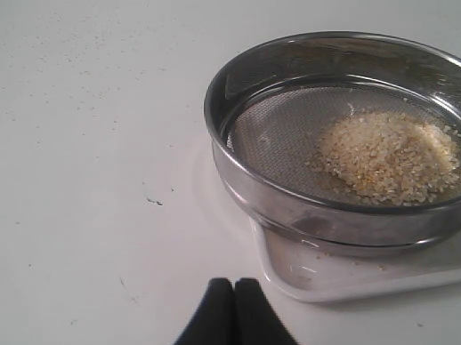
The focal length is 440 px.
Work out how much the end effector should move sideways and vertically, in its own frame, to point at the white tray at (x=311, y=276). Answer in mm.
51 mm right; 70 mm down

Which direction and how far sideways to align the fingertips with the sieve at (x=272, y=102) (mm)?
39 mm right

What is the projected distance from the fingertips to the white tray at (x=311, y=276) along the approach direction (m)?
0.134 m

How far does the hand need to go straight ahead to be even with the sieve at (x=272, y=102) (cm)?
28.6 cm

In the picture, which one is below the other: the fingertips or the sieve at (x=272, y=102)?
the fingertips

